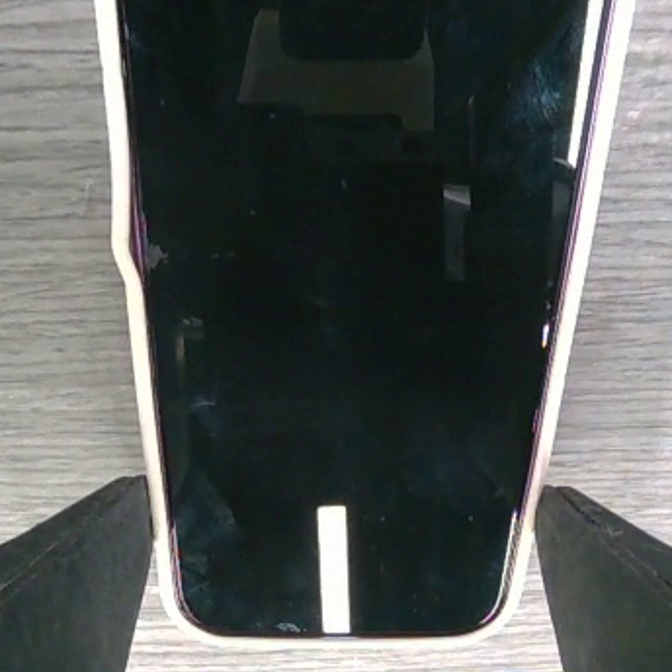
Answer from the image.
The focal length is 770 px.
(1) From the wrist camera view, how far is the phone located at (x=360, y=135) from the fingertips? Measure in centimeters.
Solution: approximately 6.9 cm
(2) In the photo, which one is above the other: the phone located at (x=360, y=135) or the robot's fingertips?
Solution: the phone located at (x=360, y=135)
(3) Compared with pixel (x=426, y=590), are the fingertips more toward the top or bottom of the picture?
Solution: top
